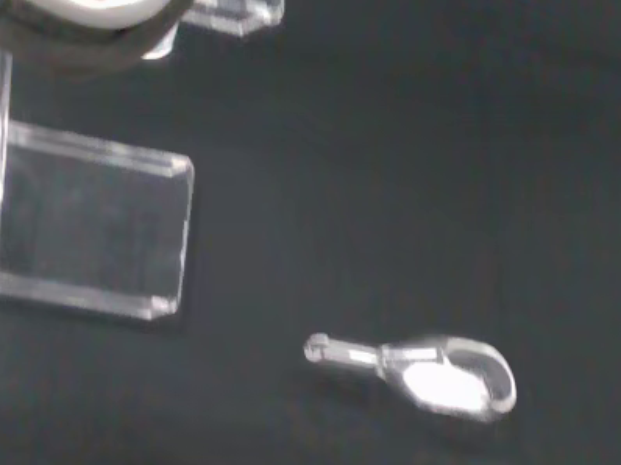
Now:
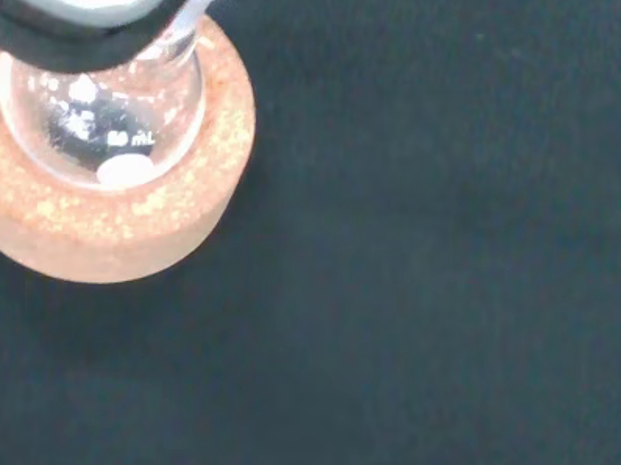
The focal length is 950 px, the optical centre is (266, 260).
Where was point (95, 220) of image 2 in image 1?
out of view
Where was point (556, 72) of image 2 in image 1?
out of view
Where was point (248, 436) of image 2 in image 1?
out of view
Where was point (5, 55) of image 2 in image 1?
out of view
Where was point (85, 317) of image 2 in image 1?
out of view
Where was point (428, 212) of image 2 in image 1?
out of view
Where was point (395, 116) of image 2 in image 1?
out of view
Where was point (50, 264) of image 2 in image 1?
out of view
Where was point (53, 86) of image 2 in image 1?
out of view
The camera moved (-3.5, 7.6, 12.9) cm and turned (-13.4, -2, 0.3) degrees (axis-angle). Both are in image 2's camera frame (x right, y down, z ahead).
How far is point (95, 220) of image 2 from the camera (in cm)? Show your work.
In image 1: out of view, so can't triangulate
Depth ≈ 22.6 cm
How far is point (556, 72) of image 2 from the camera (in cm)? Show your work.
In image 1: out of view, so can't triangulate
Depth ≈ 31.1 cm
